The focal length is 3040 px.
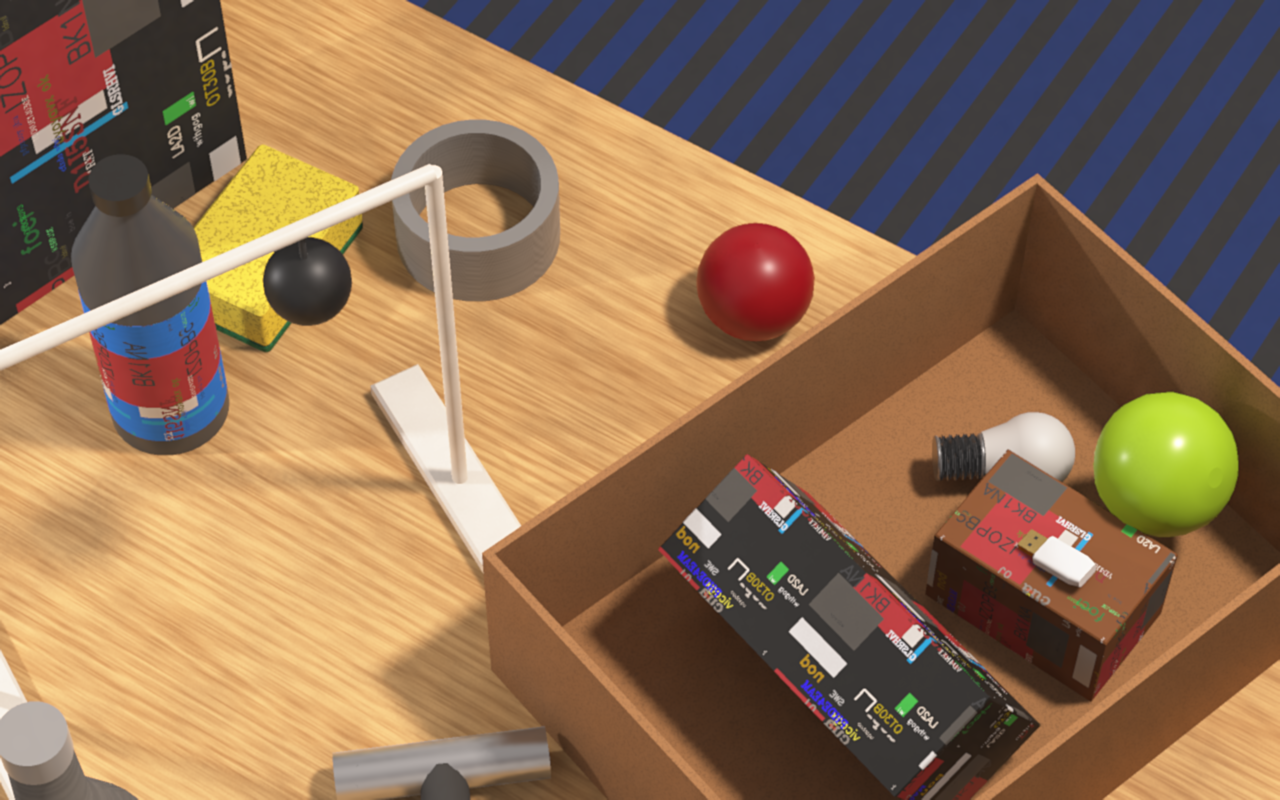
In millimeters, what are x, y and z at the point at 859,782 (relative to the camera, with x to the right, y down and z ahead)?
(114, 198, 1570)

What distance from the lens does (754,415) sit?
5.260 ft

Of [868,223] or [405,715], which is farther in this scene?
[868,223]

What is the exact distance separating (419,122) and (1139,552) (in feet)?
1.715

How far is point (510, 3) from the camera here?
9.418ft

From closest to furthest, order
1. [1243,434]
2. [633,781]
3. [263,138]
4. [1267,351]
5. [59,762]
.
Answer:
[59,762] → [633,781] → [1243,434] → [263,138] → [1267,351]

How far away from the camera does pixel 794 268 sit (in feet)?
5.534

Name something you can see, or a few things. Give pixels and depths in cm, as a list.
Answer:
- ball (755, 281): 167.9 cm
- bottle (162, 339): 159.8 cm

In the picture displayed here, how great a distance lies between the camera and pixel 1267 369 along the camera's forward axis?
8.648ft

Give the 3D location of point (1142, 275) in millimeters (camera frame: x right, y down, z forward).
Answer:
(266, -66, 1608)

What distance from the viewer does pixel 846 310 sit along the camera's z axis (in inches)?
62.78

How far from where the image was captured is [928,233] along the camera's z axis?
2.718 m

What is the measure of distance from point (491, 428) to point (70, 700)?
27.7 centimetres

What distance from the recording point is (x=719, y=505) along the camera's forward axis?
60.78 inches

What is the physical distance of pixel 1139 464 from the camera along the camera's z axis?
1558 mm

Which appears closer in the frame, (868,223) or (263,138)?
(263,138)

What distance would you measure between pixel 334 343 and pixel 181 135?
14.9 cm

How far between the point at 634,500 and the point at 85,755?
0.316 m
